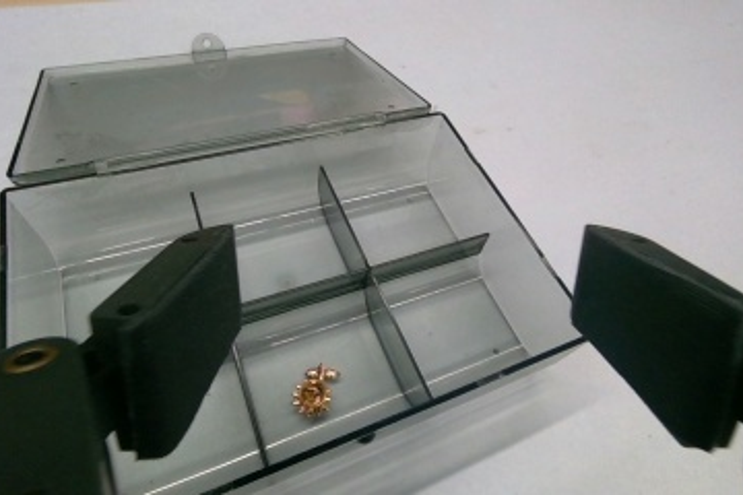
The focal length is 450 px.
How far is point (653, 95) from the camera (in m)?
0.338
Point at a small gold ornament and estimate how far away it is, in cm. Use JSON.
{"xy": [314, 390], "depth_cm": 17.6}
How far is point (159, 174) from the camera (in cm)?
18.0
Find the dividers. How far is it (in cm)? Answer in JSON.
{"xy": [395, 341], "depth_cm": 17.7}
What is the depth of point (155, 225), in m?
0.207
